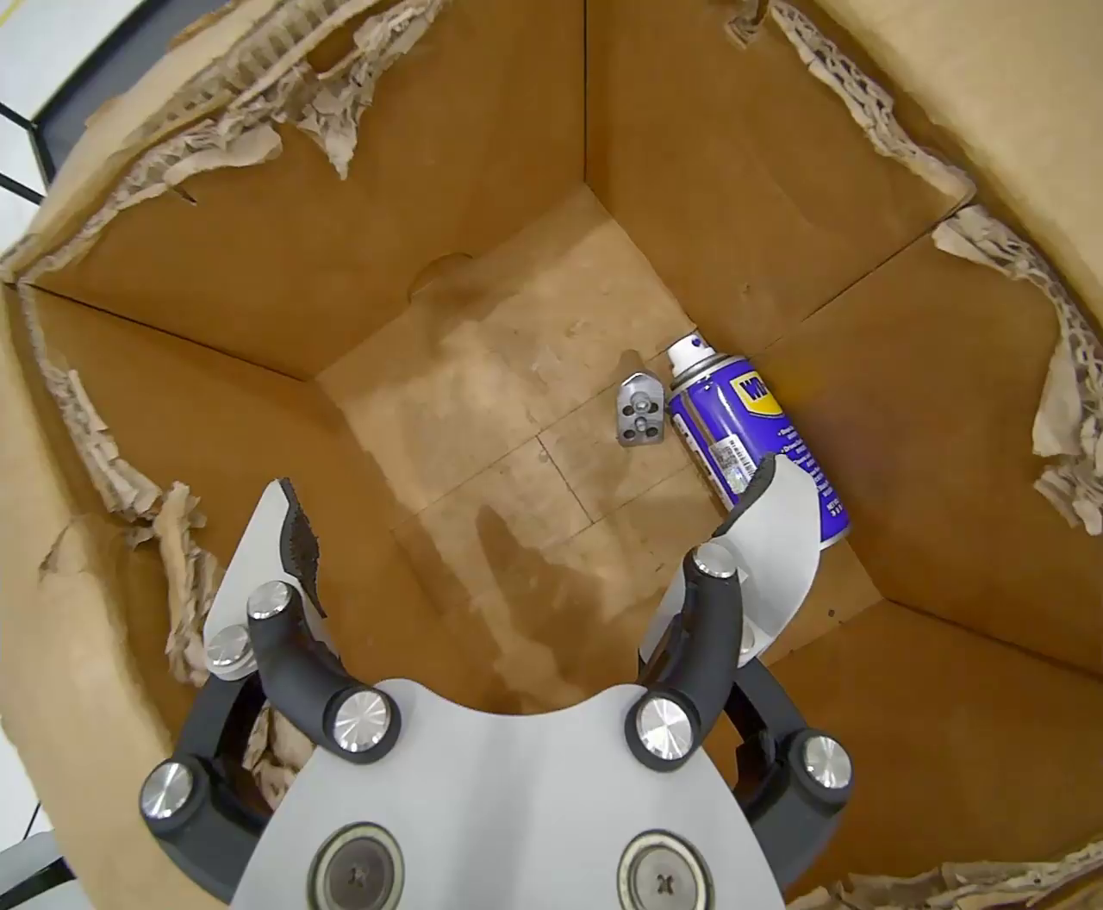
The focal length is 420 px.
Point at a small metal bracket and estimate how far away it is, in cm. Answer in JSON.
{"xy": [641, 420], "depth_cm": 21.6}
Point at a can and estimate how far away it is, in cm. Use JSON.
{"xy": [741, 423], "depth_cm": 18.3}
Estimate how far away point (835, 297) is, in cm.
12.5
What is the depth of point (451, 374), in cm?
25.1
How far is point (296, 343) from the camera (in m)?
0.226
